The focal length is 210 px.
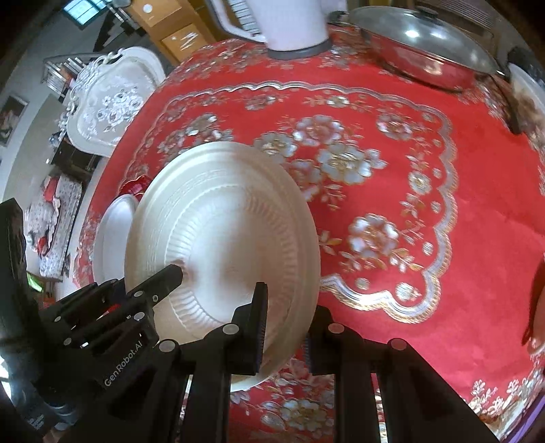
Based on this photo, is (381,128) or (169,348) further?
(381,128)

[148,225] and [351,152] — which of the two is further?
[351,152]

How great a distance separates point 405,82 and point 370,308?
324 millimetres

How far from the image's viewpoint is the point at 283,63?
295mm

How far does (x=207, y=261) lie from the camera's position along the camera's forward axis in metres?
0.155

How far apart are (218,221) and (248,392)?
18.6cm

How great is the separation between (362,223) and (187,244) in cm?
16.0

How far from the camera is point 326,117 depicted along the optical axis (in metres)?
0.234

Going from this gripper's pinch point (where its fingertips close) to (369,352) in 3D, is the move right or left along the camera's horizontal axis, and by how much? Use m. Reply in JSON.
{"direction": "right", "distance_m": 0.032}

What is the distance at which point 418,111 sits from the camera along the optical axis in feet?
0.650

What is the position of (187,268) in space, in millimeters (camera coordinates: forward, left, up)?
(157, 74, -27)

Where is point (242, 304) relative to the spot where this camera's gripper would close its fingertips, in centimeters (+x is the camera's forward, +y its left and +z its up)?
(1.2, 2.7, -1.3)

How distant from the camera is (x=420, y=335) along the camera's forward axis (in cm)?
14.9

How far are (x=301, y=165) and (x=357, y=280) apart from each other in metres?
0.137

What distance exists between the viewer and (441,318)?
0.145 metres

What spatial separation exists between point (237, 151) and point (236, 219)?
0.167ft

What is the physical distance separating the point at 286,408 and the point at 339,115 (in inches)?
13.81

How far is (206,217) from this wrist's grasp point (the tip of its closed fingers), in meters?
0.078

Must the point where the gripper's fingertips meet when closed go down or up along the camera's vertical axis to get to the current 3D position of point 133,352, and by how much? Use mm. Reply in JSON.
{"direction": "down", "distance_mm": 18}

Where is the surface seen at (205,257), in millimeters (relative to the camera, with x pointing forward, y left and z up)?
(156, 56, -18)

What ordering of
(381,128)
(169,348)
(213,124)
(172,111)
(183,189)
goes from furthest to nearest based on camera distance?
1. (172,111)
2. (213,124)
3. (381,128)
4. (183,189)
5. (169,348)

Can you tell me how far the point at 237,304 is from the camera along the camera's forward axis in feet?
0.467

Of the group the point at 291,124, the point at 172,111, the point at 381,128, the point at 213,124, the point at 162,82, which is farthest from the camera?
the point at 162,82

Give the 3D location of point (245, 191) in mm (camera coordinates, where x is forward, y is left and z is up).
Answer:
(135, 22, 28)

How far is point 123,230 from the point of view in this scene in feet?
0.814

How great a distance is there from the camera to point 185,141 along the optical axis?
30.5cm

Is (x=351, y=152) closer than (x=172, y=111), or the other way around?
(x=351, y=152)
